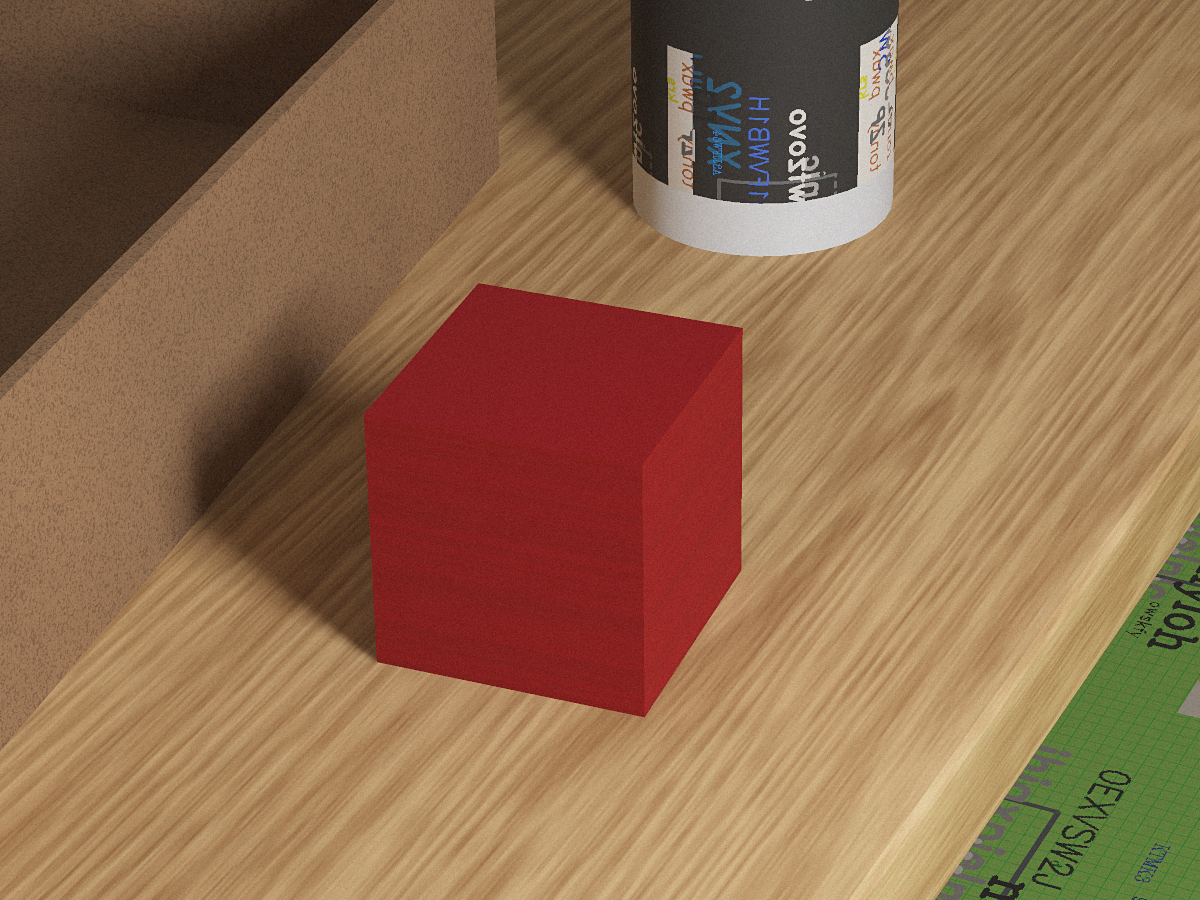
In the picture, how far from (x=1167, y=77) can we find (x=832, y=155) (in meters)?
0.144

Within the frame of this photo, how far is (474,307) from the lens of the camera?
806 mm

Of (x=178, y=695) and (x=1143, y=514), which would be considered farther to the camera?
(x=1143, y=514)

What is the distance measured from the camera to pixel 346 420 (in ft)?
2.910

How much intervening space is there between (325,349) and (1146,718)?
3.591 feet

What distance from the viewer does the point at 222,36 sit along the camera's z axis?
100.8 cm

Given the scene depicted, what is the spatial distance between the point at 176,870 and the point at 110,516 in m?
0.099

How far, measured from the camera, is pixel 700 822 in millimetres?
746

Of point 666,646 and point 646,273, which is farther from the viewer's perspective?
point 646,273

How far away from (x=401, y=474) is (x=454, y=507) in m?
0.013

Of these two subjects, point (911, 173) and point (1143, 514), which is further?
point (911, 173)

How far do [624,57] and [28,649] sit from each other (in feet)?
1.143

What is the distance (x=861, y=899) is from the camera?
726mm

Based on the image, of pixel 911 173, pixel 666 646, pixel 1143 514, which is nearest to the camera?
pixel 666 646

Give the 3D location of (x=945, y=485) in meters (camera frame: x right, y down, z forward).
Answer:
(0.079, 0.008, 0.857)

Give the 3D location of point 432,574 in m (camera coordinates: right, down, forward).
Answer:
(-0.035, 0.026, 0.781)

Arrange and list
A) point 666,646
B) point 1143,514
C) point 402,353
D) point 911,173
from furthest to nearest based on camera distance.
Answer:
point 911,173, point 402,353, point 1143,514, point 666,646

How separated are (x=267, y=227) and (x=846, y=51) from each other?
0.164m

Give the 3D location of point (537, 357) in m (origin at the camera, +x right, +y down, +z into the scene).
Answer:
(-0.013, -0.019, 0.787)

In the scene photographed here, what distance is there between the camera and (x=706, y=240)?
95.9 cm

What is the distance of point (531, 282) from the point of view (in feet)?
3.104

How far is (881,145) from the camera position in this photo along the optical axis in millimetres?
960

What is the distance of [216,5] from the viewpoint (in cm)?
100.4
